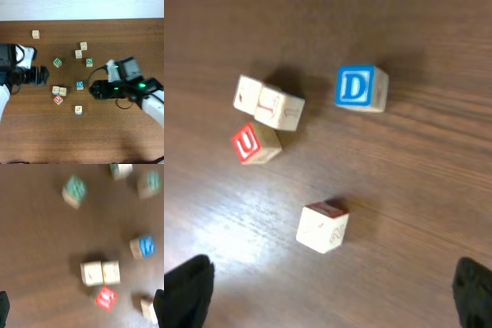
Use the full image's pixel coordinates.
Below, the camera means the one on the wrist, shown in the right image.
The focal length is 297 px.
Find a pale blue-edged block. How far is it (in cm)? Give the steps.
Pixel: (358, 88)
Opposite edges: (337, 85), (387, 90)
Apparent size = √((387 - 337)² + (90 - 85)²) = 50 px
Real size ≈ 4.0 cm
Distance = focal length × real size / apparent size = 297 × 4.0 / 50 = 23.8 cm
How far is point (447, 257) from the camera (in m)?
0.220
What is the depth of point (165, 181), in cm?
39.8
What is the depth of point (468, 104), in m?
0.210
